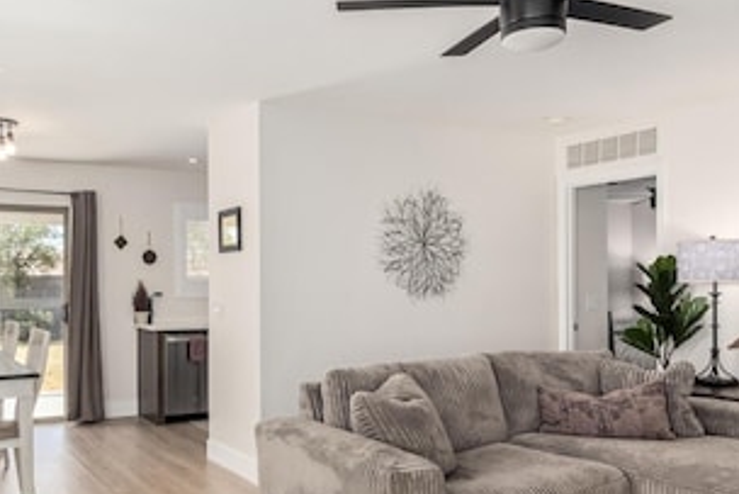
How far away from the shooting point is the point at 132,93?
4.41 m

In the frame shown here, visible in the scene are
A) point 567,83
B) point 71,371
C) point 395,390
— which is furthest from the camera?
point 71,371

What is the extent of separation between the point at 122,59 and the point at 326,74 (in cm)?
112

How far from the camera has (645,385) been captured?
13.3 ft

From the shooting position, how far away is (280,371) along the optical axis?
476cm

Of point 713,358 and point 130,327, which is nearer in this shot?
point 713,358

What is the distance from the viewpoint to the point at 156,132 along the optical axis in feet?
18.1

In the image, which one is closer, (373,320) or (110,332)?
(373,320)

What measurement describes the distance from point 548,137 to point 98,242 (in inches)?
161

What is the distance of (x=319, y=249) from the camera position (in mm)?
4993

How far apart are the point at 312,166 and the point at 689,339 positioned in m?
2.75

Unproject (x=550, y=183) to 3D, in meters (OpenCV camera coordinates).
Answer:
(1.38, -0.49, 6.27)

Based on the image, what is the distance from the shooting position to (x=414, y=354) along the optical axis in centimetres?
542

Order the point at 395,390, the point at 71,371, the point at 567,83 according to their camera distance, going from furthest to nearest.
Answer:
the point at 71,371, the point at 567,83, the point at 395,390

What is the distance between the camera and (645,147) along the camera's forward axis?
5687 millimetres

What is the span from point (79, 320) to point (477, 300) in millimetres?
3597

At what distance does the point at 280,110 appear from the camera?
4.88 meters

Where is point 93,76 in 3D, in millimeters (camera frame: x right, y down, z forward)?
(-1548, -950, 4018)

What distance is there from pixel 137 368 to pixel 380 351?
2948 mm

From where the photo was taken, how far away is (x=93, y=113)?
4.86m

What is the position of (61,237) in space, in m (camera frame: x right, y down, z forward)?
(-2.93, -0.10, 6.73)

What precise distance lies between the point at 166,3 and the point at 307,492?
7.05 feet

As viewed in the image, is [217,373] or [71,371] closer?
[217,373]
